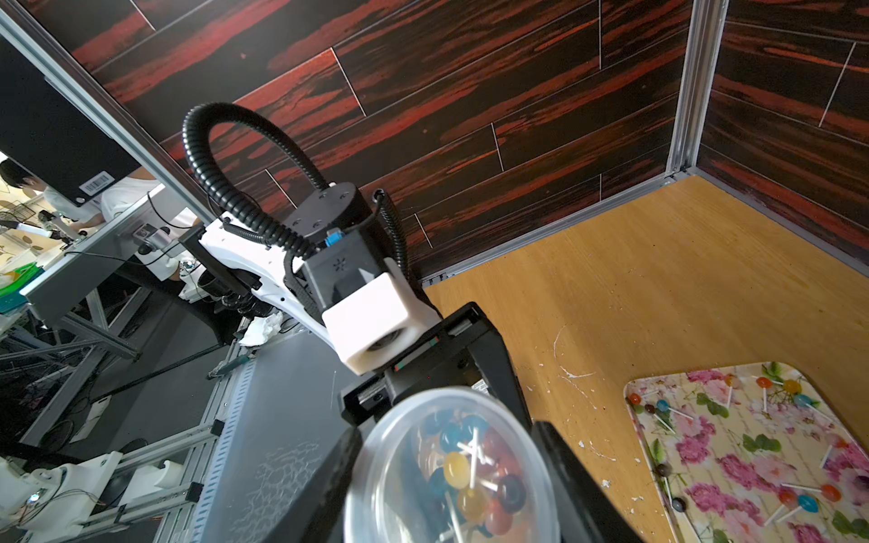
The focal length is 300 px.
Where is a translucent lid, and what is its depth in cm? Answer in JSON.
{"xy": [439, 431], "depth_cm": 8.8}
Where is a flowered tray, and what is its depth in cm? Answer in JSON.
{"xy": [737, 459], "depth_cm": 37.4}
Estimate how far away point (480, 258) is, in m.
0.804
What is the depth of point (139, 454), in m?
0.745
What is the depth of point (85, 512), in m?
0.687
